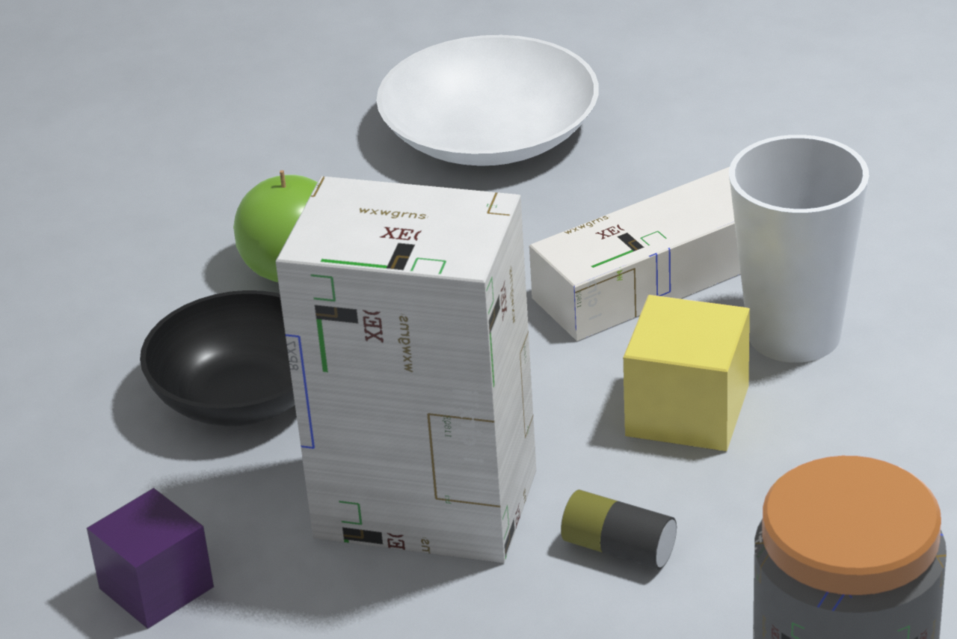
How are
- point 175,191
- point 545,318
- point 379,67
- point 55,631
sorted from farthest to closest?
1. point 379,67
2. point 175,191
3. point 545,318
4. point 55,631

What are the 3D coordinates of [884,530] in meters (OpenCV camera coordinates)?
(0.166, 0.086, 0.975)

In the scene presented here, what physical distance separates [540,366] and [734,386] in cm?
11.9

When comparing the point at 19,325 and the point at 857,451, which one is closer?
the point at 857,451

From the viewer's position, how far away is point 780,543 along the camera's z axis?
974 mm

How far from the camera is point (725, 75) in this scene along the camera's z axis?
149.2cm

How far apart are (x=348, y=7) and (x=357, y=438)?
1.753ft

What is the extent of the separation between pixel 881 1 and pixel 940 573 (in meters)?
0.655

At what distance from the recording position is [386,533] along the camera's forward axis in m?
1.158

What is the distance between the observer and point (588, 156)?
4.685 ft

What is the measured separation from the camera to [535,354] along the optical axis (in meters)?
1.279

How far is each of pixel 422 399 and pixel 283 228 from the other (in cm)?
23.8

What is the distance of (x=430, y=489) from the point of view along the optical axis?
44.59 inches

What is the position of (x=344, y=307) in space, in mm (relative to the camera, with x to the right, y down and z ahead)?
(-61, -5, 1077)

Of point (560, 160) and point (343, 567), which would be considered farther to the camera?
point (560, 160)

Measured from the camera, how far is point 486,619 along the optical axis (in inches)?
44.15

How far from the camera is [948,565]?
44.57 inches
